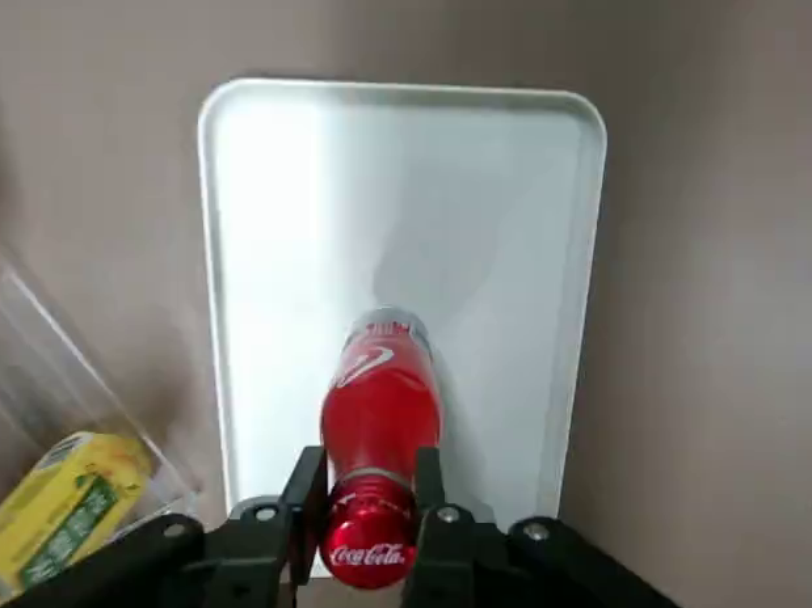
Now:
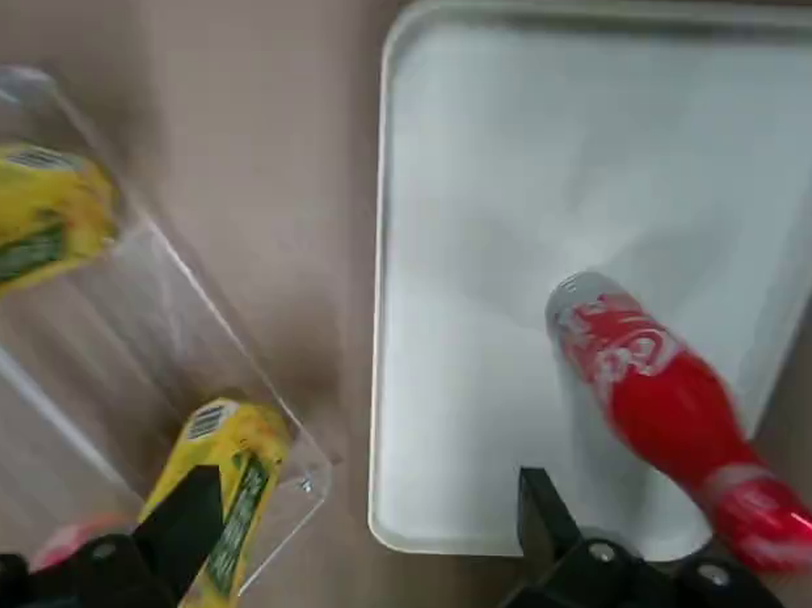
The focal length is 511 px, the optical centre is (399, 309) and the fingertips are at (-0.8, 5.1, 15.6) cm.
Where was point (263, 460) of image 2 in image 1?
[111, 483]
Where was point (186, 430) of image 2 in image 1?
[41, 462]
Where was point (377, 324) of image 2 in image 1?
[218, 356]
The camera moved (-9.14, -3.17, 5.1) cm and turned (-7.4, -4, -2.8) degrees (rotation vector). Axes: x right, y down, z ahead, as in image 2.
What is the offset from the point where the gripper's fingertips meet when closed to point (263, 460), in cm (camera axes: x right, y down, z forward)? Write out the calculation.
Same point in image 1: (111, 483)
Lens distortion: small
Corrected for the turn = (111, 483) rotated by (7.4, 4, 2.8) degrees = (159, 395)
Parallax in x = 159 - 263 = -104 px
Pixels from centre = 159 - 399 = -240 px
Depth = (focal length * move right - pixels from centre * move ahead) / parallax = (511 * (-9.14) - (-240) * 5.1) / (-104) = (-4670.54 - (-1224)) / (-104) = -3446.54 / (-104) = 33.1 cm
Right of the camera = (x - centre x) * depth / focal length = (263 - 399) * 33.1 / 511 = -8.8 cm
Down from the camera = (y - centre y) * depth / focal length = (460 - 309) * 33.1 / 511 = 9.8 cm
Offset = (right, down, depth) - fingertips = (-8.8, 9.8, 33.1) - (-0.8, 5.1, 15.6) = (-8.0, 4.7, 17.5) cm
Between the fingers? no
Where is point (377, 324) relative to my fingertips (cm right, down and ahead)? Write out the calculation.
Same point in image 1: (218, 356)
Lens distortion: small
Corrected for the turn = (218, 356) rotated by (7.4, 4, 2.8) degrees = (257, 282)
Parallax in x = 257 - 377 = -120 px
Pixels from centre = 257 - 399 = -142 px
Depth = (focal length * move right - pixels from centre * move ahead) / parallax = (511 * (-9.14) - (-142) * 5.1) / (-120) = (-4670.54 - (-724.2)) / (-120) = -3946.34 / (-120) = 32.9 cm
Right of the camera = (x - centre x) * depth / focal length = (377 - 399) * 32.9 / 511 = -1.4 cm
Down from the camera = (y - centre y) * depth / focal length = (324 - 309) * 32.9 / 511 = 1.0 cm
Offset = (right, down, depth) - fingertips = (-1.4, 1.0, 32.9) - (-0.8, 5.1, 15.6) = (-0.6, -4.1, 17.3) cm
Between the fingers? no
